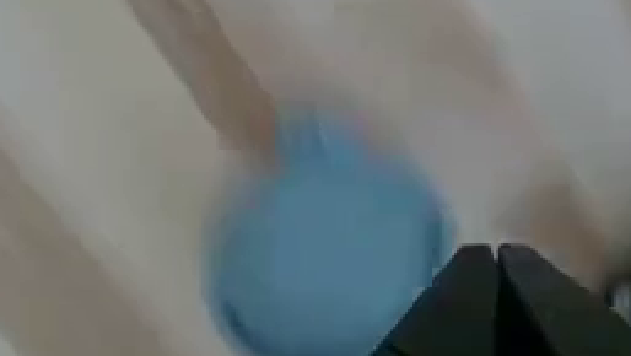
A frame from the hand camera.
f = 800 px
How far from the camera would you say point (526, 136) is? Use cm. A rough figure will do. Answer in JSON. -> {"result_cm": 26}
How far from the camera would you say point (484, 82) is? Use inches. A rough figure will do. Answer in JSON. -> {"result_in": 10}
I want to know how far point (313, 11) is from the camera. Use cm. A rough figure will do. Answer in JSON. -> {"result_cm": 25}
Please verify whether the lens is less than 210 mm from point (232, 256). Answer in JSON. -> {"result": false}
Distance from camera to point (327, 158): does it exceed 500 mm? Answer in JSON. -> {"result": false}
